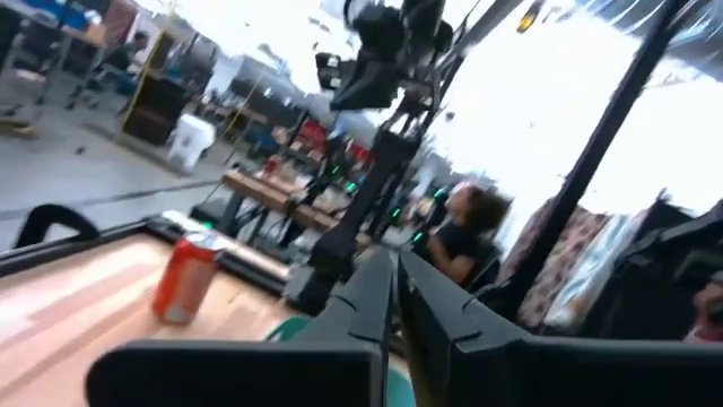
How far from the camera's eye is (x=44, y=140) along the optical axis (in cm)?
341.3

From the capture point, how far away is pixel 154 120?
498.1 centimetres

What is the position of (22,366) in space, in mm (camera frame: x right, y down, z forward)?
(-327, 153, 347)

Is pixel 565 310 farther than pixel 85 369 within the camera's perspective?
Yes

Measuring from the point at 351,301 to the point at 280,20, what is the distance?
5.62 meters

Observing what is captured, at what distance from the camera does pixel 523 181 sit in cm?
487.4

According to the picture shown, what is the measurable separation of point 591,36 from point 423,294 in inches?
159.23

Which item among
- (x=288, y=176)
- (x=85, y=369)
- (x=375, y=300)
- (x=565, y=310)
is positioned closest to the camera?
(x=375, y=300)

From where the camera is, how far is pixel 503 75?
13.943ft

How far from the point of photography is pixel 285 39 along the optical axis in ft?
16.42

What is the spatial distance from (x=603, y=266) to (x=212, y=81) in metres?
5.01

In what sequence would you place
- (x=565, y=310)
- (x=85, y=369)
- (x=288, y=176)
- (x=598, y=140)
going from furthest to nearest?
(x=565, y=310)
(x=288, y=176)
(x=598, y=140)
(x=85, y=369)

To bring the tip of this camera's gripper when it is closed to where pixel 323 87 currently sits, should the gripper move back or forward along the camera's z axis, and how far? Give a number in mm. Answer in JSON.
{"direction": "forward", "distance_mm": 422}

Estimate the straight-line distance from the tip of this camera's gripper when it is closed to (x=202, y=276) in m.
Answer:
0.47

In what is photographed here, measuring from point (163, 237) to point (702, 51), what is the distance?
2954 mm

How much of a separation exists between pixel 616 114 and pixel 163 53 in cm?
558.6

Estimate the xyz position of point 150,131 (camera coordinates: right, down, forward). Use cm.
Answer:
(-293.3, -103.0, 500.4)

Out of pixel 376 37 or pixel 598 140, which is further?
pixel 598 140

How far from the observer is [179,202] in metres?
3.61

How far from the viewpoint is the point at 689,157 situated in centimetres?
334.2

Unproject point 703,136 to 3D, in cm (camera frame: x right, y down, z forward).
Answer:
(301.2, -62.3, 321.3)

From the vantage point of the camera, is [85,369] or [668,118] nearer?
[85,369]

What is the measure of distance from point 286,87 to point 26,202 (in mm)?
3429

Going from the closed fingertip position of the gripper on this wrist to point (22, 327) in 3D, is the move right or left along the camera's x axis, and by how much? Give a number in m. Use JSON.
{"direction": "left", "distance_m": 0.376}

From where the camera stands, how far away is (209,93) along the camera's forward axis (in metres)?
5.07

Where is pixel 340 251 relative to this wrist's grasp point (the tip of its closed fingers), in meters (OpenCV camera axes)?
(-0.056, 0.070, 0.617)

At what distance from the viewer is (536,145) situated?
4562 mm
